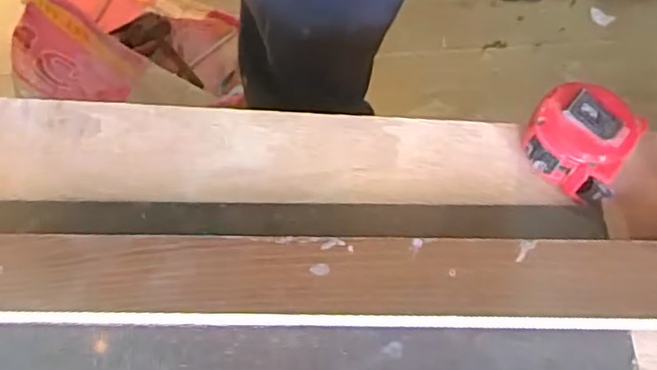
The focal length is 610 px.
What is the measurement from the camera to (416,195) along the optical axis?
0.397m

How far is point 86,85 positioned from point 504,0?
2.206 ft

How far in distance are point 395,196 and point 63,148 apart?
0.734 ft

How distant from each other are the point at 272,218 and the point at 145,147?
0.332ft

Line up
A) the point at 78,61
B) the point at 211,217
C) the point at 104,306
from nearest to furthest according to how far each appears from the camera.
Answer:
1. the point at 104,306
2. the point at 211,217
3. the point at 78,61

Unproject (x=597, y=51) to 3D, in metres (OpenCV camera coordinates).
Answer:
(0.418, -0.207, 0.981)

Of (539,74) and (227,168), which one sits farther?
(539,74)

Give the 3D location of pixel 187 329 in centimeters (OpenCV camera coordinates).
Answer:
(-8.3, 8.5, 34.9)

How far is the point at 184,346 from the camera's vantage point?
0.343 meters

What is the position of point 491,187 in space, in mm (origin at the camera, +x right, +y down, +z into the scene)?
(107, 2, 406)

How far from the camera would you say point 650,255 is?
0.361 meters

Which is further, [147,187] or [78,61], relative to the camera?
[78,61]

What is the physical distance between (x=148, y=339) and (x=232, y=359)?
0.050 m

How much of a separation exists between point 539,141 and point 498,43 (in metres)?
0.647

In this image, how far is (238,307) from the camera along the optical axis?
334 mm

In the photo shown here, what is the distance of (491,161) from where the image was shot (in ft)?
1.355

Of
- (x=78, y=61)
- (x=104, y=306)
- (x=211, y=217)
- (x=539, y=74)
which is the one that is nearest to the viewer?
(x=104, y=306)

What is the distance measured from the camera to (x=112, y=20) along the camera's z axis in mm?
833

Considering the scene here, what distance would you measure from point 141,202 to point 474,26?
2.484ft

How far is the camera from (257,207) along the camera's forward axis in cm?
38.8

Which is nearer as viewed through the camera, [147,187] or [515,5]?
[147,187]

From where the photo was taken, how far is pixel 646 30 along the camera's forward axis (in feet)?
3.371

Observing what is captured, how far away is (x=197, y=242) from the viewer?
352mm
